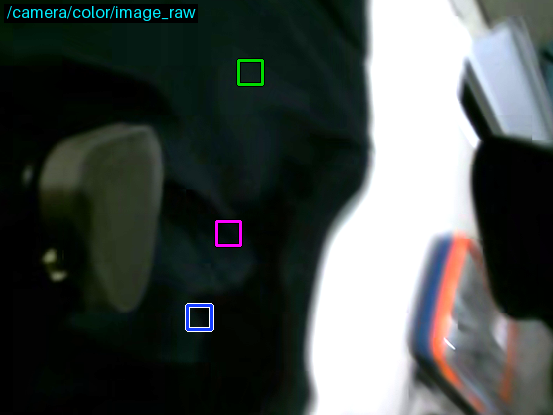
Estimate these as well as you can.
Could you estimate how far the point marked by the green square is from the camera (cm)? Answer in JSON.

{"value_cm": 21.2}

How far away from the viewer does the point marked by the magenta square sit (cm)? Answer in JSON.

{"value_cm": 19.8}

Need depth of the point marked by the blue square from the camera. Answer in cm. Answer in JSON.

{"value_cm": 18.8}

